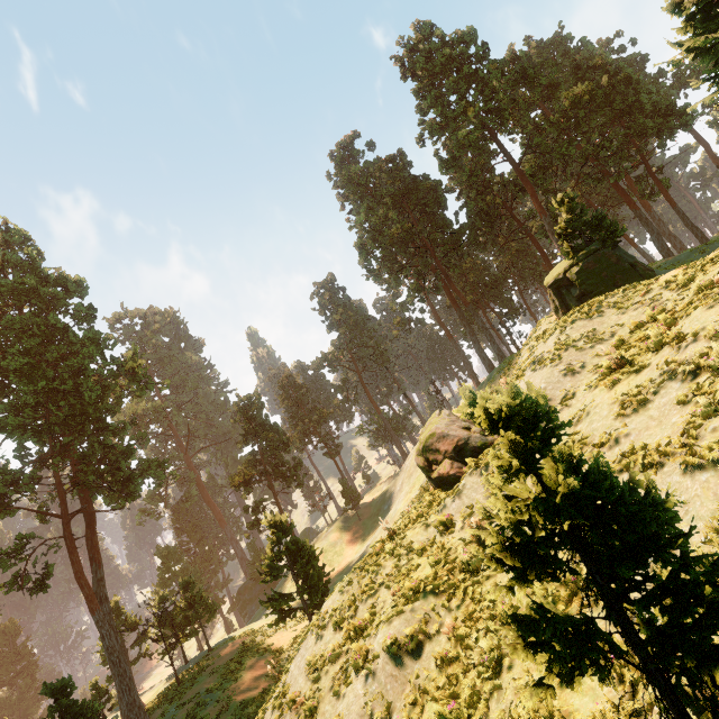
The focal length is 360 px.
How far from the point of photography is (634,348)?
1051 centimetres

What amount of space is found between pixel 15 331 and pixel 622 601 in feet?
123

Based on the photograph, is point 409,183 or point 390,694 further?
point 409,183

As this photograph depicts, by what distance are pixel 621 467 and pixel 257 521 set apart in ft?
132

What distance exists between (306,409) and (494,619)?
175 feet

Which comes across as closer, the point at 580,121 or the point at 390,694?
the point at 390,694

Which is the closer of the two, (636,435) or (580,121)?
(636,435)

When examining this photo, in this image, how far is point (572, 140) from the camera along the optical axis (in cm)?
3048

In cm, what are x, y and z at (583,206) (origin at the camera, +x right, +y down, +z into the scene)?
(1160, -794, 1861)

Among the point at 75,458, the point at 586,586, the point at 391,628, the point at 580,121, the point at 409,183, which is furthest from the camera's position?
the point at 409,183

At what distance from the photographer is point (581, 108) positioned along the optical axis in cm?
3388

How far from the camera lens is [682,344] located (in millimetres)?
8391

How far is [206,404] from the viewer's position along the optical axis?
245 feet

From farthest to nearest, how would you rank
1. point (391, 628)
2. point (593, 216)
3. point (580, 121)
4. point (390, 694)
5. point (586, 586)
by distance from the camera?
point (580, 121)
point (593, 216)
point (391, 628)
point (390, 694)
point (586, 586)

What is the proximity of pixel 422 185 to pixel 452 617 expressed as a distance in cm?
4369

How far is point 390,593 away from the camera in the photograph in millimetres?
10742

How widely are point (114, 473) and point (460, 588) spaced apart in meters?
30.0

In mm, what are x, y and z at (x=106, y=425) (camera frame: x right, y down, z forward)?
(-20403, 5293, 28953)

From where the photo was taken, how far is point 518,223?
42531 millimetres

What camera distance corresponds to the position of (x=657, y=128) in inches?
1341

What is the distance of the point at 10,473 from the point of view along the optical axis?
86.7ft

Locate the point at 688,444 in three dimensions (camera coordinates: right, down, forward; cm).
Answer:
(576, 149, 630)

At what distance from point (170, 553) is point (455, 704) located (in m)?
56.3
